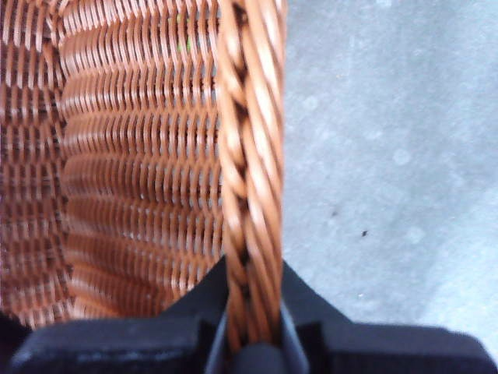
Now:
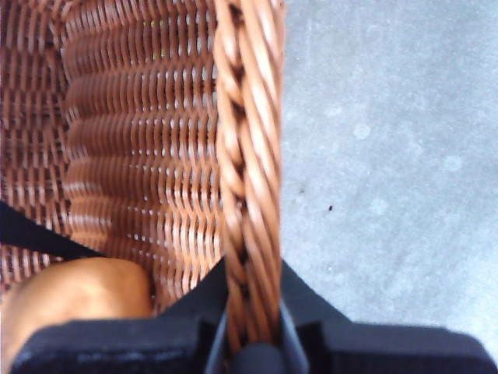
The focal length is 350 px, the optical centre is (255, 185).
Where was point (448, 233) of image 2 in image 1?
[483, 265]
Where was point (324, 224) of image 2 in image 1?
[357, 250]
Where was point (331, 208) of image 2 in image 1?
[364, 233]
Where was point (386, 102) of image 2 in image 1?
[429, 129]
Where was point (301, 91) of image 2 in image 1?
[339, 111]
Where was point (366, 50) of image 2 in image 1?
[411, 74]
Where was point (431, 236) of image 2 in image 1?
[466, 268]
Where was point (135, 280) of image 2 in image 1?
hidden
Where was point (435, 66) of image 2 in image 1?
[480, 97]
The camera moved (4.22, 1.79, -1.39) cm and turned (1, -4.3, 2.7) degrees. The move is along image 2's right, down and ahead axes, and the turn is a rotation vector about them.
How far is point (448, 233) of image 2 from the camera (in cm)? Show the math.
In image 1: (483, 265)
Lens distortion: small
Without the rotation = (483, 265) rotated by (-1, 4.3, -2.7) degrees = (527, 264)
Parallax in x = 527 − 448 = 79 px
Pixels from centre = 527 − 255 = 272 px
Depth = (focal length × move right − pixels from centre × move ahead) / parallax = (350 × 4.22 − 272 × (-1.39)) / 79 = (1477 − (-378.08)) / 79 = 1855.08 / 79 = 23.5 cm
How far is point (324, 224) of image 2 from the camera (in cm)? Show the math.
In image 1: (357, 250)
Lens distortion: small
Without the rotation = (357, 250) rotated by (-1, 4.3, -2.7) degrees = (390, 252)
Parallax in x = 390 − 324 = 66 px
Pixels from centre = 390 − 255 = 135 px
Depth = (focal length × move right − pixels from centre × move ahead) / parallax = (350 × 4.22 − 135 × (-1.39)) / 66 = (1477 − (-187.65)) / 66 = 1664.65 / 66 = 25.2 cm
